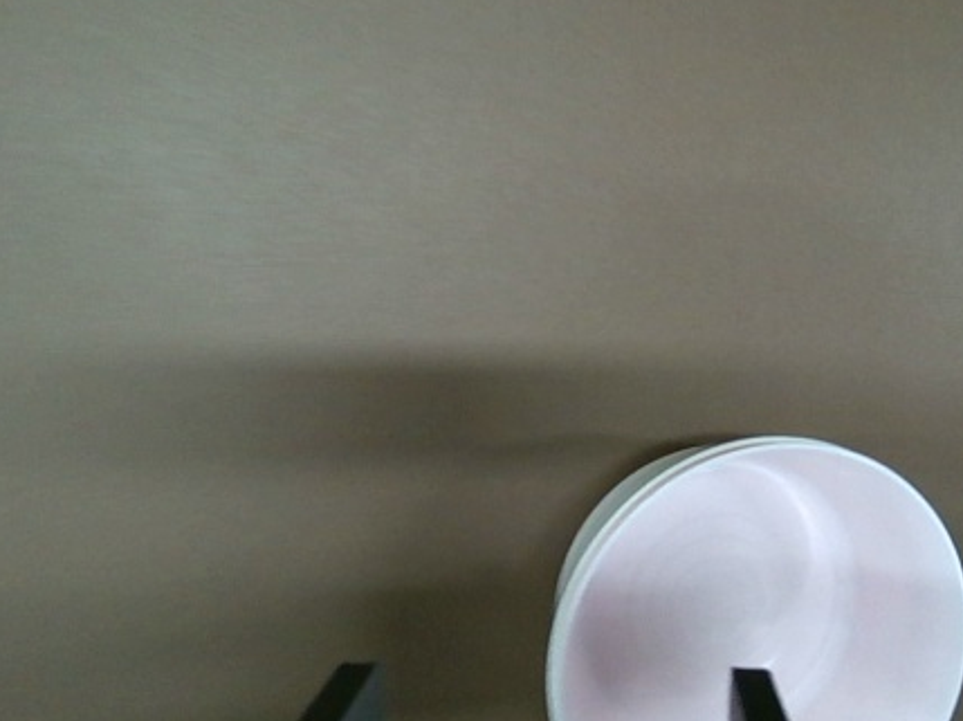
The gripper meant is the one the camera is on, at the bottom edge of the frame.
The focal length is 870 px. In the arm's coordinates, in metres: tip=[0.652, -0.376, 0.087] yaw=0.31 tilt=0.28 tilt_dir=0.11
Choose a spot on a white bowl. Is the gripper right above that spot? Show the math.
White bowl: pixel (582, 553)
Spot straight below the gripper: (484, 542)
Gap right in the picture ≈ 0.022 m
Gap up in the picture ≈ 0.004 m
Picture right, in the arm's axes = (cos(yaw), sin(yaw)) = (cos(0.31), sin(0.31)) = (0.952, 0.305)
Picture up, in the arm's axes = (-sin(yaw), cos(yaw)) = (-0.305, 0.952)
Move = gap right * picture right + gap up * picture up = 0.022 * (0.952, 0.305) + 0.004 * (-0.305, 0.952) = (0.020, 0.011) m
Goal = tip + move = (0.652, -0.376) + (0.020, 0.011) = (0.672, -0.365) m
Length of the move = sqrt(0.020^2 + 0.011^2) = 0.023 m
Lined up (within 0.02 m)? 0.023 >= 0.02, so no
